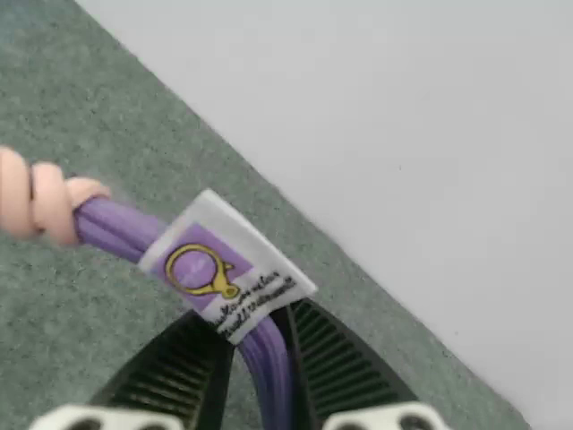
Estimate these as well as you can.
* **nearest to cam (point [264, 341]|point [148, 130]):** point [264, 341]
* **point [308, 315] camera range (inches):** 4.1
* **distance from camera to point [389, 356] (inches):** 18.4
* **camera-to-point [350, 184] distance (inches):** 18.3
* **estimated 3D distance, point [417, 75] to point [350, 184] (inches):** 5.4
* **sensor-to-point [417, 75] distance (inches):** 15.0
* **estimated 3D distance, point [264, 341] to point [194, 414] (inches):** 0.8
